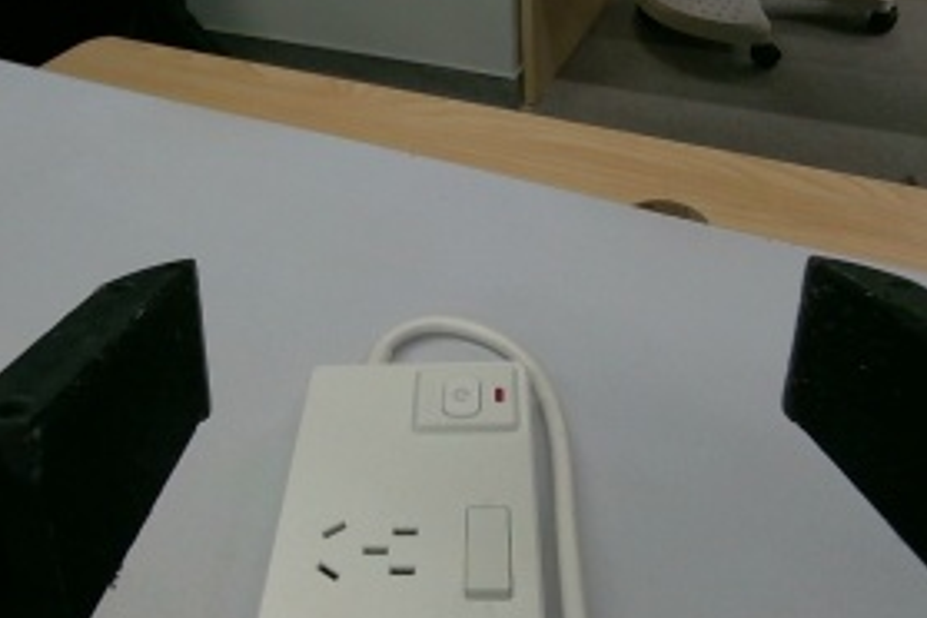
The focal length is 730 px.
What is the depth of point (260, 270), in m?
0.371
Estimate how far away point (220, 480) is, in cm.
28.0
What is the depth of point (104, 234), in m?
0.408
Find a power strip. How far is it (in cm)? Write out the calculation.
Pixel: (407, 556)
Edges: (284, 503), (536, 503)
Size in pixels = 536 - 284 = 252 px
Real size ~ 8.5 cm
Distance from the camera = focal length * real size / size in pixels = 730 * 8.5 / 252 = 24.6 cm
